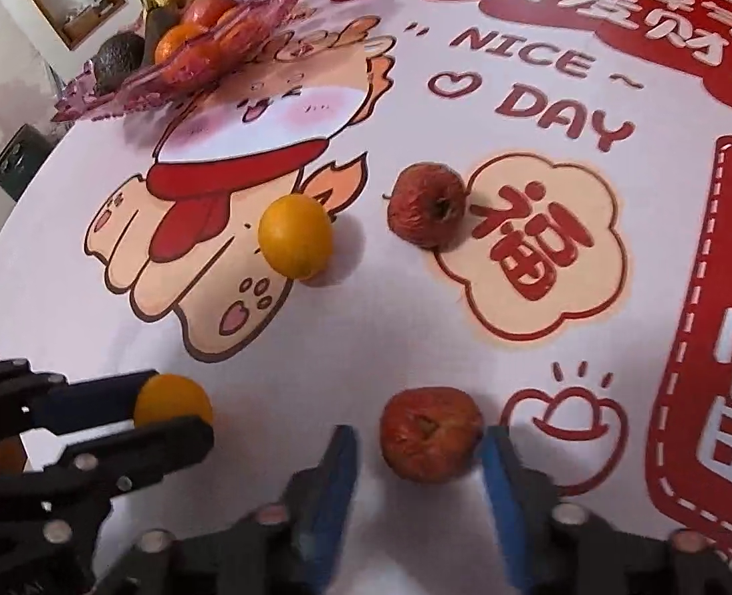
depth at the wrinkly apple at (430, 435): 4.2 in.
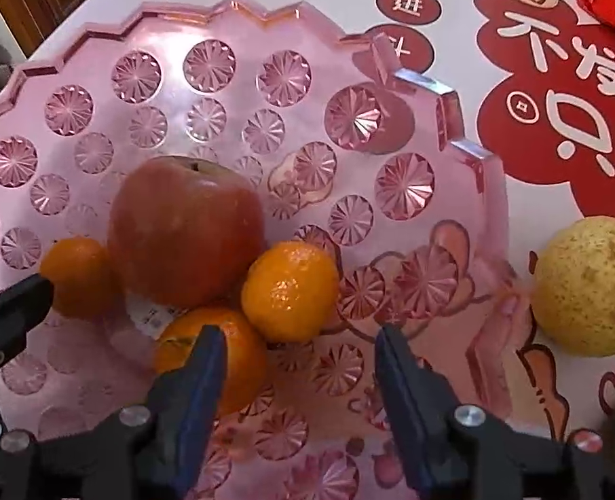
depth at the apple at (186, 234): 5.8 in.
